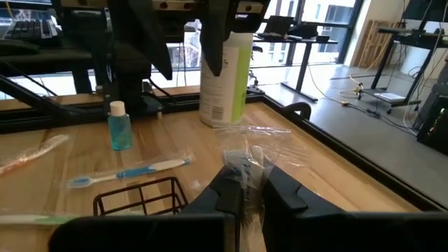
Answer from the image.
In camera coordinates, the small blue bottle at [119, 120] has a depth of 39.7 cm.
In real life, the small blue bottle at [119, 120] is about 9.2 cm long.
The camera is separated from the toothbrush at [85, 181] by 34.1 cm.
